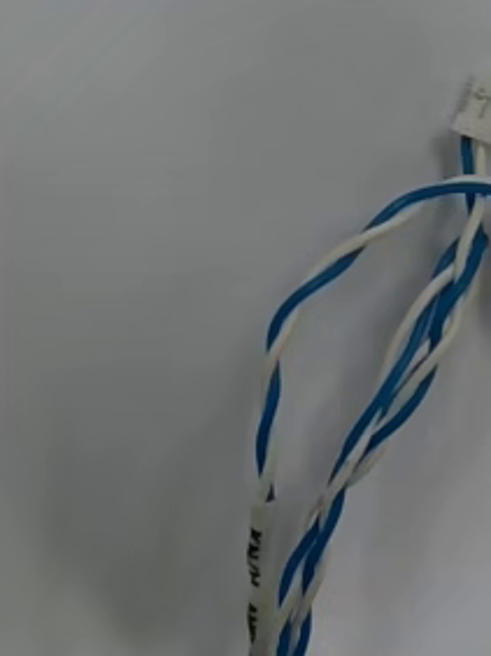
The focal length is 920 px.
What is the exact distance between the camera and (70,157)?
0.322ft

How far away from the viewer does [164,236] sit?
3.98 inches

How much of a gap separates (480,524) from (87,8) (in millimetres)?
76

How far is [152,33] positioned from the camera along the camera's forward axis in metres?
0.094

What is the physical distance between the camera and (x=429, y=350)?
0.106 m

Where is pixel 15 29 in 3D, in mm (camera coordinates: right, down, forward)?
(-24, -31, 94)

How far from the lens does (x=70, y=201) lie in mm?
100

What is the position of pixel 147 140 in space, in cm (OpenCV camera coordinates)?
(-1.0, -2.0, 9.8)

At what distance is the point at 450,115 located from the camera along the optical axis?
98mm

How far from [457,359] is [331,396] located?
1.5 centimetres

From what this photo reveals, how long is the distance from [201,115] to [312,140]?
0.012 metres

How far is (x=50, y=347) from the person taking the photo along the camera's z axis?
105 mm

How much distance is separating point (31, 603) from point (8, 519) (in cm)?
1.2

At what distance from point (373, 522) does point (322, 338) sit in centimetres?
2.5

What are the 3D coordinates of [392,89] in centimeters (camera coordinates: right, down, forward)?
(1.6, -2.6, 9.7)

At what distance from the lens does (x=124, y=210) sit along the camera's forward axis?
100 mm

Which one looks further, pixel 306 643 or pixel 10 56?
pixel 306 643

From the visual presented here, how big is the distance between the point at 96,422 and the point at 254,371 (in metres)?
0.019

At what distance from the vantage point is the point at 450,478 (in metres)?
0.111
